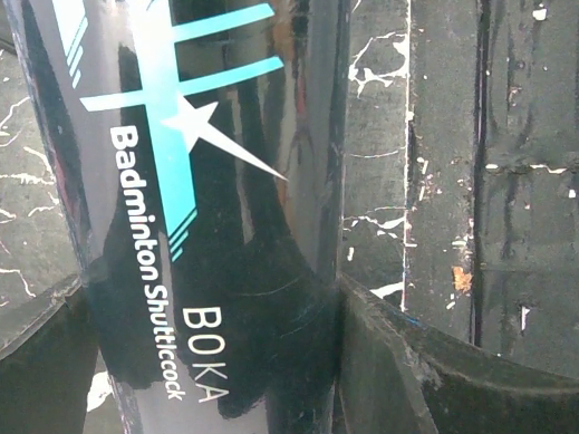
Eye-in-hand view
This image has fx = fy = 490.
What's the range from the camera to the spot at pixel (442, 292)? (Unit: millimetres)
261 mm.
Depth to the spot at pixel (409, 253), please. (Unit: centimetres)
26.3 cm.
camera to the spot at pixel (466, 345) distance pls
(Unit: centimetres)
9.4 cm.
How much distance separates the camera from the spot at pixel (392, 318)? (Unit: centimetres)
10.7 cm.
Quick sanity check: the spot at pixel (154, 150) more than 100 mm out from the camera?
No.
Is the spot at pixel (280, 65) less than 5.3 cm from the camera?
No.
